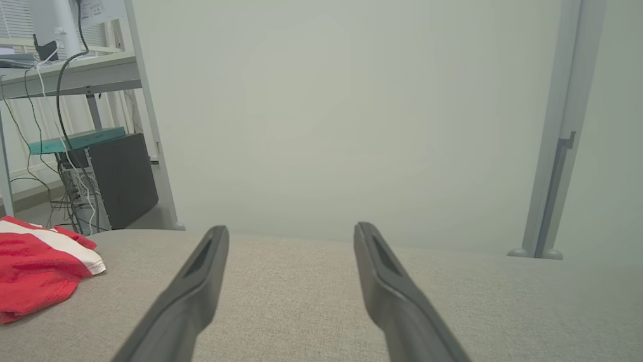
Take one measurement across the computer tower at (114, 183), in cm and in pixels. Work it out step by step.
Actual size ≈ 49.0 cm
Edge pixels: (67, 195), (152, 174)
Size in the image = √((152 - 67)² + (195 - 174)²) = 88 px
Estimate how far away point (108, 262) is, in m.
0.498
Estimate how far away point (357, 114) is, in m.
0.705
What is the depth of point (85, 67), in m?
0.972
